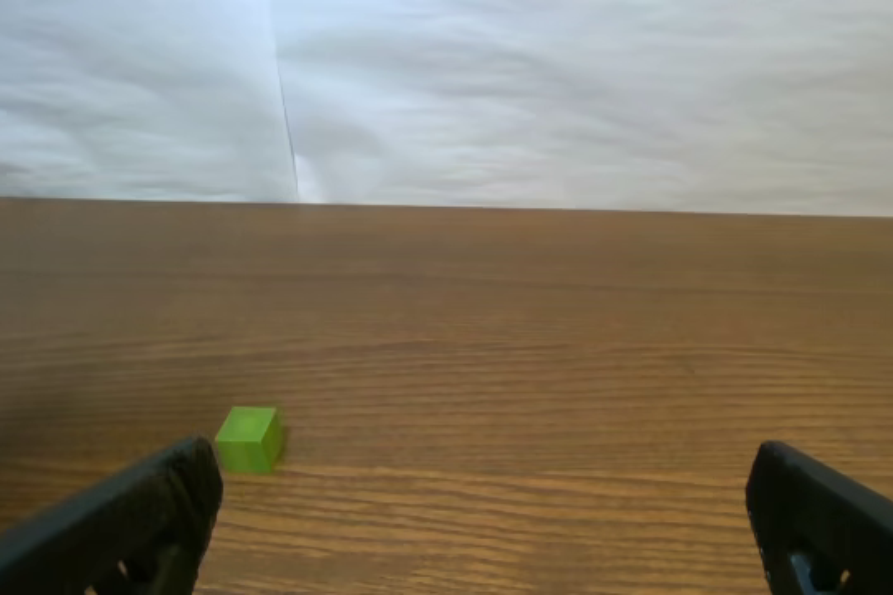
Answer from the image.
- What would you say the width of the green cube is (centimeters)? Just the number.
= 3.7
